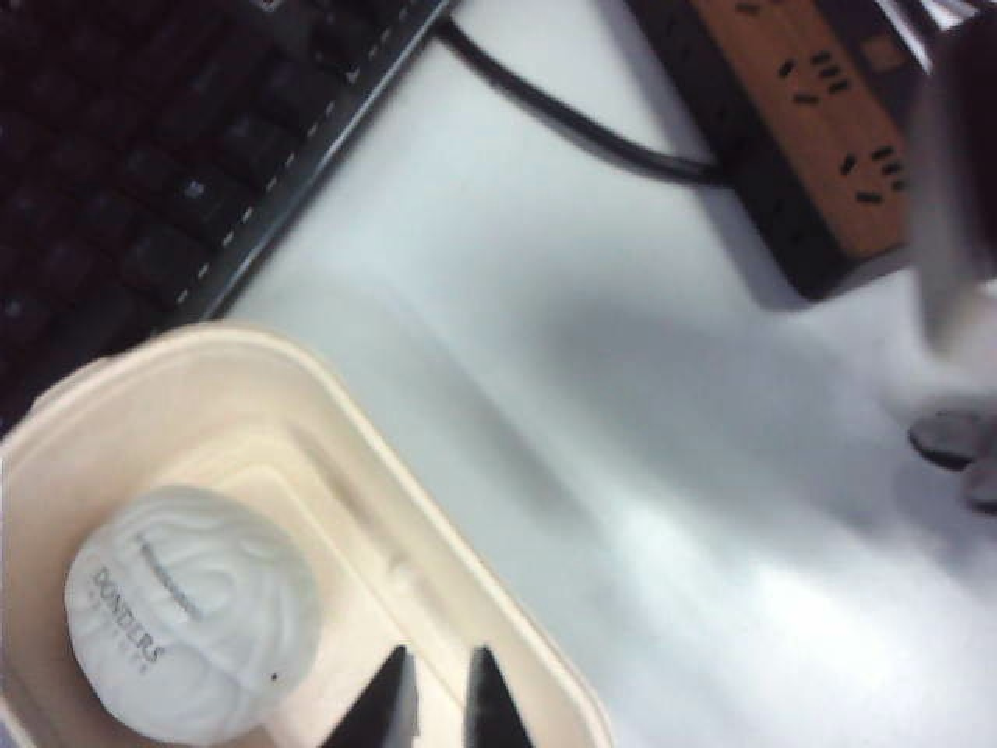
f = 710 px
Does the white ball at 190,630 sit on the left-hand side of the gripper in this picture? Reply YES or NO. YES
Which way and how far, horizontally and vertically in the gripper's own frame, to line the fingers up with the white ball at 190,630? left 7.1 cm, then down 6.1 cm
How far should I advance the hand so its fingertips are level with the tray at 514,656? approximately 7.0 cm
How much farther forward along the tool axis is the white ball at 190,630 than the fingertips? approximately 5.8 cm
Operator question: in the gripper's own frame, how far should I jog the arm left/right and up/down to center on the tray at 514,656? right 0.9 cm, then down 8.4 cm
